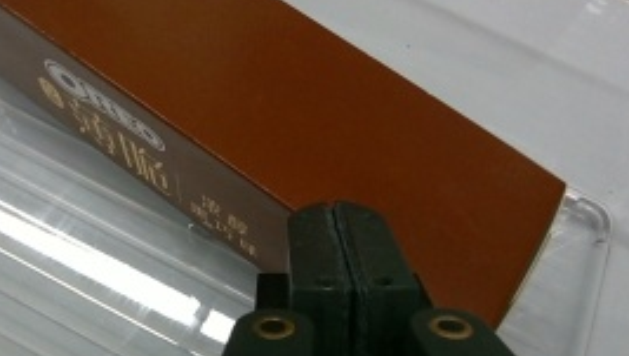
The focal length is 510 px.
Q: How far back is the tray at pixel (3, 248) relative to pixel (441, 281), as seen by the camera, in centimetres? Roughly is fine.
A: 6 centimetres
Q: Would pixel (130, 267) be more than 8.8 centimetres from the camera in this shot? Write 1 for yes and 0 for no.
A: 1
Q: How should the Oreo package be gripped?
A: Gently, so the carton isn't crushed.
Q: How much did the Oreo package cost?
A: I can't tell its price from the photo.
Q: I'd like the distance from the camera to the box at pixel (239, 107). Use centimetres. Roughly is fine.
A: 10 centimetres
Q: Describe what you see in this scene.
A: A brown Oreo carton with a darker printed side lies at an angle on a clear plastic tray or container. Black gripper fingers reach in from the bottom of the view, and the surface behind is pale.
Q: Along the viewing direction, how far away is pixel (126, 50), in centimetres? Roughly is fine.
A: 10 centimetres
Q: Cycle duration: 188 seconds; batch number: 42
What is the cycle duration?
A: 188 seconds
